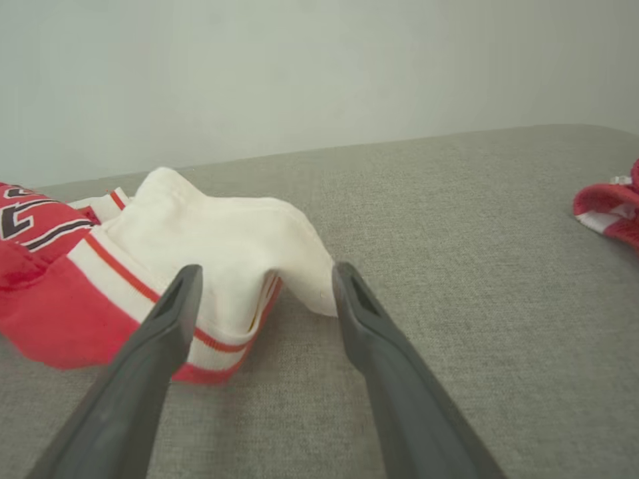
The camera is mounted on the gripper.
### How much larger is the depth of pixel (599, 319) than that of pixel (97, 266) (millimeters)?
30

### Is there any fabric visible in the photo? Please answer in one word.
Yes

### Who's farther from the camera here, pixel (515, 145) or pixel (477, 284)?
pixel (515, 145)

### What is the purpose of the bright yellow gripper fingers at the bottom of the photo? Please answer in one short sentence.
The gripper fingers are dark grey rather than bright yellow, and they serve to grasp objects.

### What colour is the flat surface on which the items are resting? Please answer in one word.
Grey

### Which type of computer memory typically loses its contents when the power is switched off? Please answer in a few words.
Random-access memory (RAM)

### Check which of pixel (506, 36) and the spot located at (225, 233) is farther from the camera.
pixel (506, 36)

